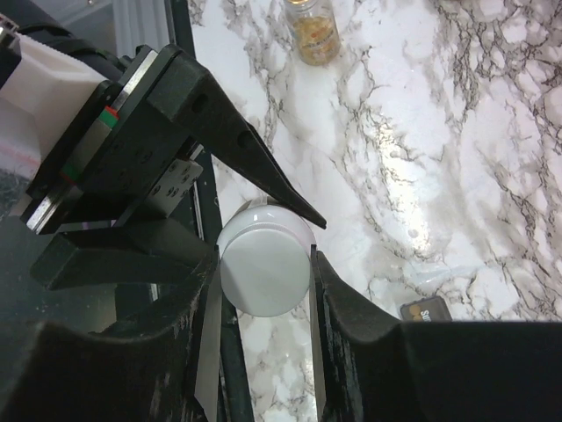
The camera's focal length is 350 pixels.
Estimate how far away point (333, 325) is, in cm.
8.6
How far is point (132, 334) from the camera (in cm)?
6.6
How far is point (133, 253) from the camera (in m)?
0.145
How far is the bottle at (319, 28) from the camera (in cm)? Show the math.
Actual size: about 4.7 cm
Edge pixels: (292, 35), (335, 24)
Size in the image = sqrt((335 - 292)^2 + (35 - 24)^2) = 44 px
Depth = focal length * actual size / size in the image = 350 * 4.7 / 44 = 37.4 cm
